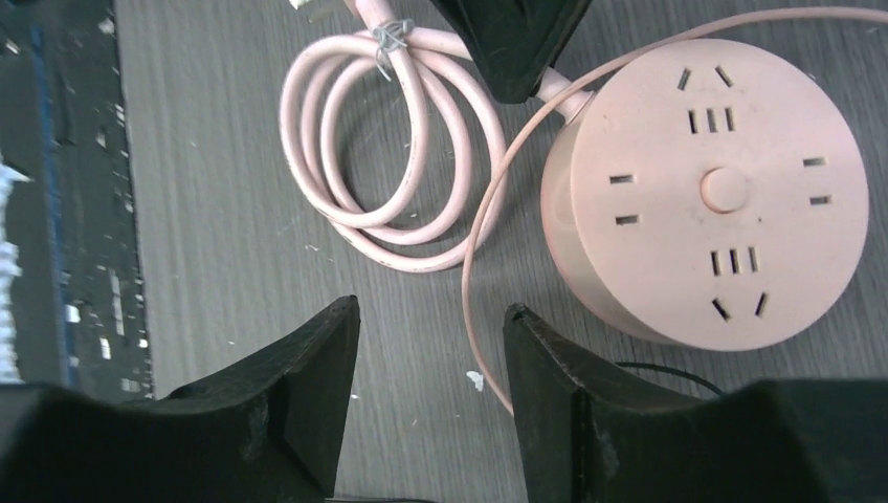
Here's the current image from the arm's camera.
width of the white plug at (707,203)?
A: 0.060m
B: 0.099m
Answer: B
